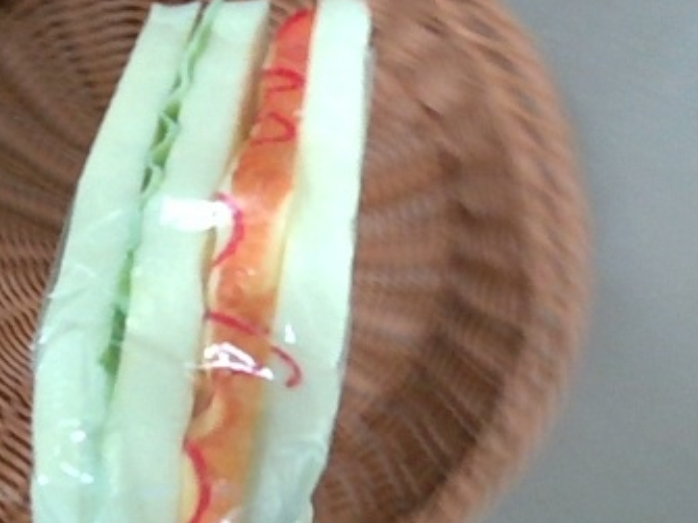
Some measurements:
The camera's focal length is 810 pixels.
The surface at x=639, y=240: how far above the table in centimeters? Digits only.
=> 0.0
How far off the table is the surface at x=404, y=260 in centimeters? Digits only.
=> 1.5
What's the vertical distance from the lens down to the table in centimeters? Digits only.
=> 30.2
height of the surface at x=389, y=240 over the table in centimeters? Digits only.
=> 1.5
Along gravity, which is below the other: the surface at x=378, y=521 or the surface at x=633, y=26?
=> surface at x=633, y=26
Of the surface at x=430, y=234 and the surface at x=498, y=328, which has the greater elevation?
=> surface at x=498, y=328
